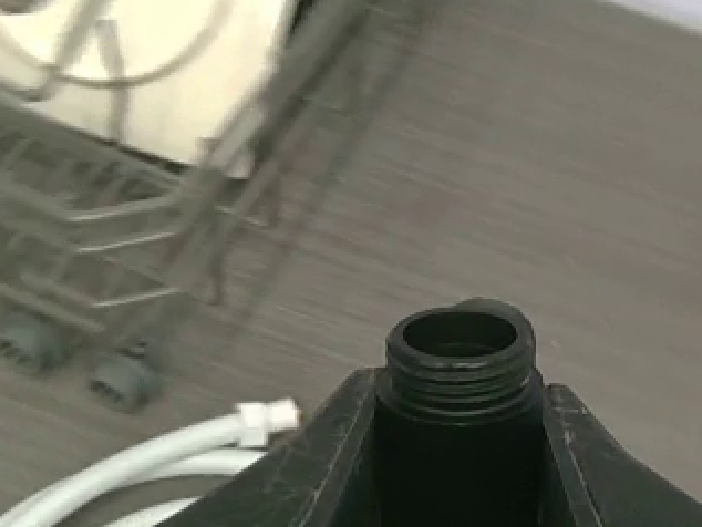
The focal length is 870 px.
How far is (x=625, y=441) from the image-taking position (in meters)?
0.457

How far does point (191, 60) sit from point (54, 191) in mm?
121

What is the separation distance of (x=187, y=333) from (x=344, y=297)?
89 millimetres

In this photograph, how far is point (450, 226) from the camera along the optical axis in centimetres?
54.3

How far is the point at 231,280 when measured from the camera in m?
0.515

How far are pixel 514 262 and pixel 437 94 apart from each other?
0.151 meters

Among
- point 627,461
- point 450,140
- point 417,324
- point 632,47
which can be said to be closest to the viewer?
point 627,461

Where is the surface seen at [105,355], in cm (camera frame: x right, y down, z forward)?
(-11.9, 4.6, 44.5)

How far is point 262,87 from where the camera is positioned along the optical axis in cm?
40.7

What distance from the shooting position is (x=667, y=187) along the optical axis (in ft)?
1.862

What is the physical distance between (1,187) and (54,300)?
15.9cm

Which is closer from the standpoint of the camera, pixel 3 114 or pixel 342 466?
pixel 342 466

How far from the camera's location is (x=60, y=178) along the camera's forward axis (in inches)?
21.20

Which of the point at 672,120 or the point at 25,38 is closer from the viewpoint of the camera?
the point at 25,38

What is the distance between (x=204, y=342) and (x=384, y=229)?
12.9 centimetres

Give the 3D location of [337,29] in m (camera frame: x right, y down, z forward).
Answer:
(-0.006, -0.125, 0.476)

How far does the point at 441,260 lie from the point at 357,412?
16.04 inches

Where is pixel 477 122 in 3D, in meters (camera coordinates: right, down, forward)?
(0.088, -0.097, 0.596)

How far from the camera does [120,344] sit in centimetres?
45.4

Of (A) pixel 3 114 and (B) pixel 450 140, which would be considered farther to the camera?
(B) pixel 450 140

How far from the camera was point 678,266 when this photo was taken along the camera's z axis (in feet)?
1.734

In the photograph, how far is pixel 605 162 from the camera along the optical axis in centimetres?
57.9

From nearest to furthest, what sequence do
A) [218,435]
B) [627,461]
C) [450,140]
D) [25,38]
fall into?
[627,461], [218,435], [25,38], [450,140]
